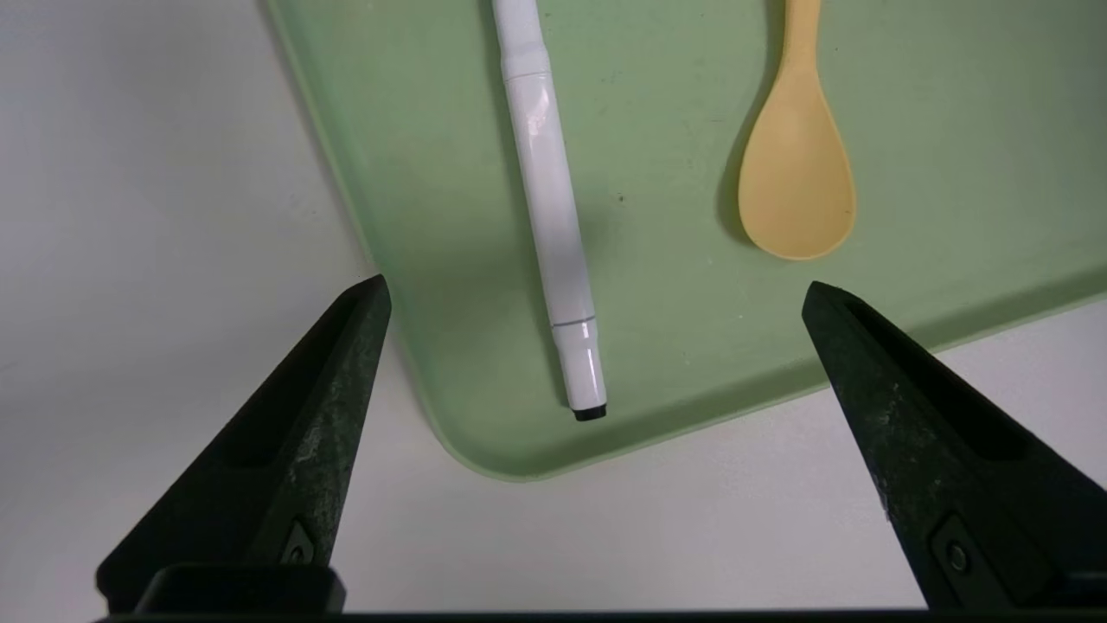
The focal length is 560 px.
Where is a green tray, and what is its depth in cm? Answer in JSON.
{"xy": [966, 83], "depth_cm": 19.4}
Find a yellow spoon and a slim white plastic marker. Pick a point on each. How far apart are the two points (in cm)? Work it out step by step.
Yellow spoon: pixel (797, 200), depth: about 19.1 cm
Slim white plastic marker: pixel (528, 79), depth: about 17.3 cm
Offset in the image plane: about 9.8 cm
Depth offset = 19.1 - 17.3 = 1.8 cm
Distance = sqrt(offset in the image plane^2 + depth offset^2) = sqrt(9.8^2 + 1.8^2) = 10.0 cm
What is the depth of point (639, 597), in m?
0.23
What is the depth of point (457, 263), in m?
0.20
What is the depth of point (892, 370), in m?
0.09
